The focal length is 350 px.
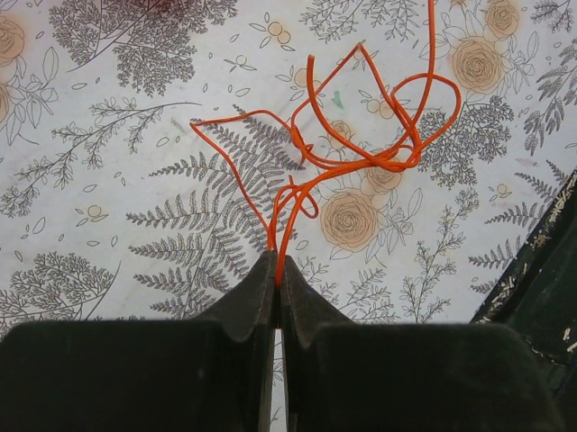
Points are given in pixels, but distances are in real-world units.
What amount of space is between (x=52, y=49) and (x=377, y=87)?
0.206 metres

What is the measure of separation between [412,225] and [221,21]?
184mm

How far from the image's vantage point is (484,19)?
0.828 ft

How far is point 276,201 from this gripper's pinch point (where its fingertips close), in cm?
8.2

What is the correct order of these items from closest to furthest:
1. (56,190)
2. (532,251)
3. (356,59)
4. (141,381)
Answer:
(141,381) < (56,190) < (356,59) < (532,251)

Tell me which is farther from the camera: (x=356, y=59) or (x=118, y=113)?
(x=356, y=59)

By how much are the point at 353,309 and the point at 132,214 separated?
0.153 meters

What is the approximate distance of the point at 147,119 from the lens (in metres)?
0.218

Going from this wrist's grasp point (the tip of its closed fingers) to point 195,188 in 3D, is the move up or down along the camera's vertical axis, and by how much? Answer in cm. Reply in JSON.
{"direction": "up", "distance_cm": 3.7}

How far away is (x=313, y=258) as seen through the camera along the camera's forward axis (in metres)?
0.231

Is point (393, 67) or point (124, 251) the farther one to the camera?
point (393, 67)

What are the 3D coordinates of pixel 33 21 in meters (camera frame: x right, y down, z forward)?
(-0.148, -0.119, 0.209)

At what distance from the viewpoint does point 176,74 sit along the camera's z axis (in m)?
0.221

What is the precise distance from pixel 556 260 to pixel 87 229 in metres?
0.329

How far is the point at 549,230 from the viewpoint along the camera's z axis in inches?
10.32

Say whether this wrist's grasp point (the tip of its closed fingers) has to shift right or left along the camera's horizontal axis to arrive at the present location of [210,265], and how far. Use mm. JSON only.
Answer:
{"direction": "left", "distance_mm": 43}

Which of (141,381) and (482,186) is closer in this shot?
(141,381)

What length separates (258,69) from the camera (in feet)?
0.748

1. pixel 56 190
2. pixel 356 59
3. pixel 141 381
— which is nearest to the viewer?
pixel 141 381

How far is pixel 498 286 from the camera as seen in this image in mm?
255

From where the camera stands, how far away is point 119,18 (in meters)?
0.216

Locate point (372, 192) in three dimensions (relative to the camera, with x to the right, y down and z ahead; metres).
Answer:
(0.061, -0.018, 0.237)

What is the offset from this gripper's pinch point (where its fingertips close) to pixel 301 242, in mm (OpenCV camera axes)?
(14, -3, 80)

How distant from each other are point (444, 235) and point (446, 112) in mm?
87

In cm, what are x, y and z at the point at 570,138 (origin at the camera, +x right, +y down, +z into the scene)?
(21.5, -6.1, 26.1)

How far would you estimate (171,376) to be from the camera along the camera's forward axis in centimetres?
3.1

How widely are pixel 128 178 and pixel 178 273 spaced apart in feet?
0.215
